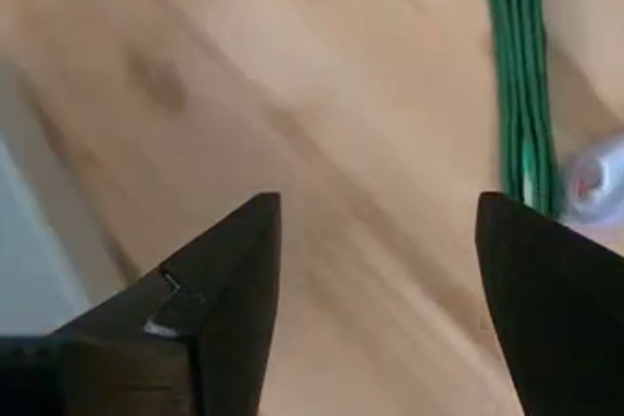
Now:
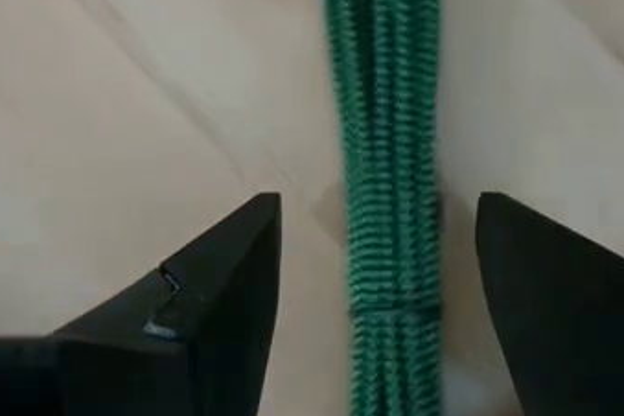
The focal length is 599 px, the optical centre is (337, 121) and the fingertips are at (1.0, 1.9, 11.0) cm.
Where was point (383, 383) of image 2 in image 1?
[521, 123]
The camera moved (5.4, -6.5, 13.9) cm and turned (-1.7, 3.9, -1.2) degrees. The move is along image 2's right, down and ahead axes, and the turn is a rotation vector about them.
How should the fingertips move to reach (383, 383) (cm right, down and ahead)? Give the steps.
Same point in image 1: (521, 123)
Lens distortion: small
Corrected for the turn = (521, 123) rotated by (1.7, -3.9, 1.2) degrees = (477, 109)
Disparity in y = 109 - 383 = -274 px
Pixels from centre = 109 - 121 = -12 px
Depth = (focal length · move down - pixels from centre · move ahead) / disparity = (599 · (-6.5) - (-12) · 13.9) / (-274) = (-3893.5 - (-166.8)) / (-274) = -3726.7 / (-274) = 13.6 cm
Right of the camera = (x - centre x) · depth / focal length = (383 - 337) · 13.6 / 599 = 1.0 cm
Down from the camera = (y - centre y) · depth / focal length = (383 - 121) · 13.6 / 599 = 5.9 cm
From the fingertips = (right, down, depth) - fingertips = (1.0, 5.9, 13.6) - (1.0, 1.9, 11.0) = (0.0, 4.0, 2.6) cm
Would closing now pinch that exact spot? no
